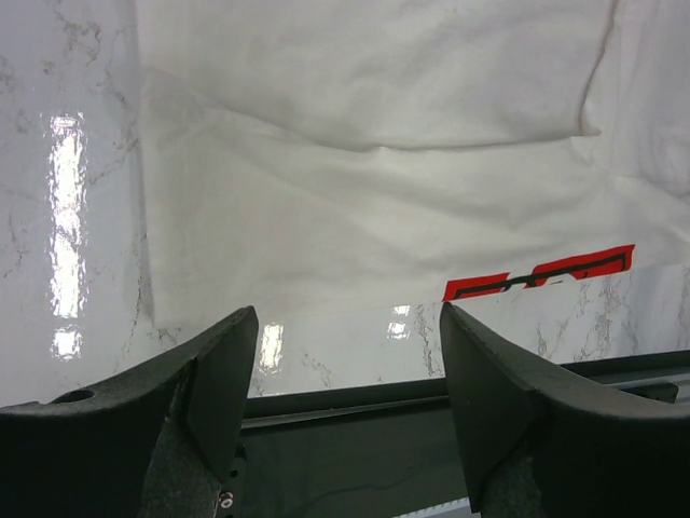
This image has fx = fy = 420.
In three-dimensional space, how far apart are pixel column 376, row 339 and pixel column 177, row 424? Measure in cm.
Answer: 28.1 cm.
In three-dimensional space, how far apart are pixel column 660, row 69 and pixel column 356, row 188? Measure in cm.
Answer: 34.9 cm.
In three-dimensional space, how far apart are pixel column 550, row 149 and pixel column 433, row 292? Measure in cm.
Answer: 16.8 cm.
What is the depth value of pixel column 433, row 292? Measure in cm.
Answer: 36.4 cm.
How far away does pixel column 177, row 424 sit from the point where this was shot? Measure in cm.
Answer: 8.0 cm.
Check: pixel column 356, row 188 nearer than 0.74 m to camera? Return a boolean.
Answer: True
